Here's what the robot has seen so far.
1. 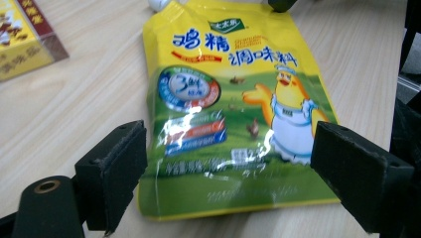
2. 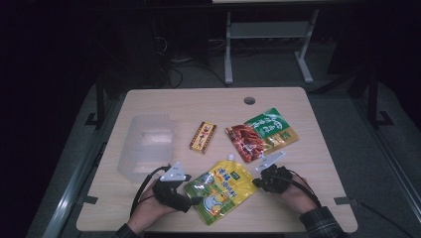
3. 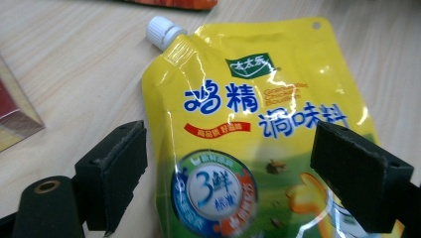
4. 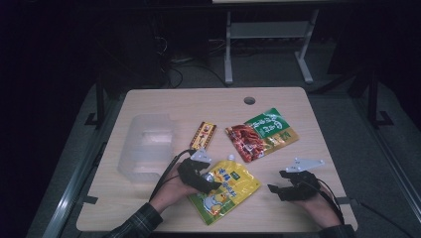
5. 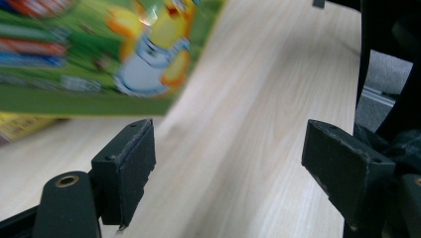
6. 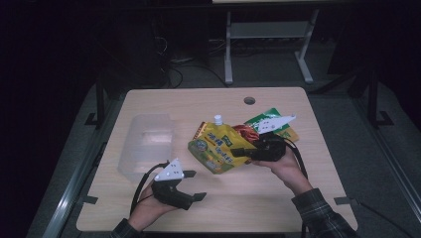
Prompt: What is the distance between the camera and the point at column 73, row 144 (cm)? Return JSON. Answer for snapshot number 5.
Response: {"answer_cm": 18.3}

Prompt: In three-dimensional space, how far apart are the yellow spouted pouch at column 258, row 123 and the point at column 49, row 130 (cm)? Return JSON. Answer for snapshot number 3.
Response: {"answer_cm": 12.1}

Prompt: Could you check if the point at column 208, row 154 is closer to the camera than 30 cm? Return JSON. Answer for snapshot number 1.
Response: {"answer": true}

